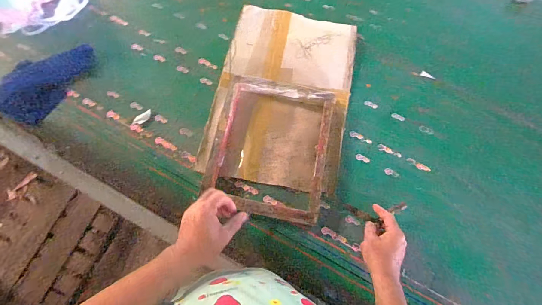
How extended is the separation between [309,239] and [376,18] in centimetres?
67.0

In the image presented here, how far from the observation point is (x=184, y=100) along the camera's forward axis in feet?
2.65

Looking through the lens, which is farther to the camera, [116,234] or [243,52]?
[116,234]

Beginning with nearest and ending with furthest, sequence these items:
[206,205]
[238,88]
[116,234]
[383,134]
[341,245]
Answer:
[206,205], [341,245], [238,88], [383,134], [116,234]

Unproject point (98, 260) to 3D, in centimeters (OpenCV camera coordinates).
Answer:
(-88.3, 55.0, 156.2)

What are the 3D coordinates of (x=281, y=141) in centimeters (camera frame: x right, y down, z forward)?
(2.7, -2.7, 76.7)

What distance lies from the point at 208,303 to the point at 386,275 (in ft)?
1.12

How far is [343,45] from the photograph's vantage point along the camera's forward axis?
2.777 ft

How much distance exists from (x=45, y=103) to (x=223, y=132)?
48.0 cm

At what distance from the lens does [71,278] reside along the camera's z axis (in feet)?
5.05

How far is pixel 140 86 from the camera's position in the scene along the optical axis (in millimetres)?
822

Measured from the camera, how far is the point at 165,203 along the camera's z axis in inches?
29.12

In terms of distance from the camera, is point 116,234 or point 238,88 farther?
point 116,234

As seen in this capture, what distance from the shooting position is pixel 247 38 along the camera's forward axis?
0.88 m

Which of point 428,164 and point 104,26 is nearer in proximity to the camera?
point 428,164

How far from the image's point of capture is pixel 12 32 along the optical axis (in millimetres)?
870

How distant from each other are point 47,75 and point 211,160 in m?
0.52

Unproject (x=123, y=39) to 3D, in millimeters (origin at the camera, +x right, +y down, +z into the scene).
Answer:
(-423, -326, 879)

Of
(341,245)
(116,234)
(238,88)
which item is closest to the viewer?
(341,245)

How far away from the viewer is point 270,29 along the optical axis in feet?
2.91

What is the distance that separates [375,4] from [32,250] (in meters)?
1.88

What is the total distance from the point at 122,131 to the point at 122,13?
39.9cm

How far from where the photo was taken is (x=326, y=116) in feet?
2.48
